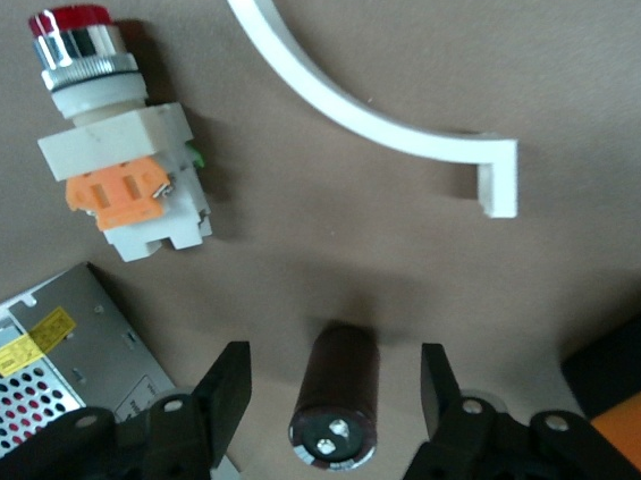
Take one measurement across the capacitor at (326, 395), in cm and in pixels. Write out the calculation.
Real span ≈ 2.7 cm
Edge pixels: (298, 394), (377, 397)
Span in pixels = √((377 − 298)² + (397 − 394)²) = 79 px
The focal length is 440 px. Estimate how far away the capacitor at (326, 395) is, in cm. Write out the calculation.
Distance = focal length × real span / span in pixels = 440 × 2.7 / 79 = 15.0 cm
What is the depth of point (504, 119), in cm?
15.0
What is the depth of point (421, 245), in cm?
16.7
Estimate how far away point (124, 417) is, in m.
0.167
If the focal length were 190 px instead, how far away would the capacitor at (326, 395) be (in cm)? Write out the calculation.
Distance = focal length × real span / span in pixels = 190 × 2.7 / 79 = 6.5 cm
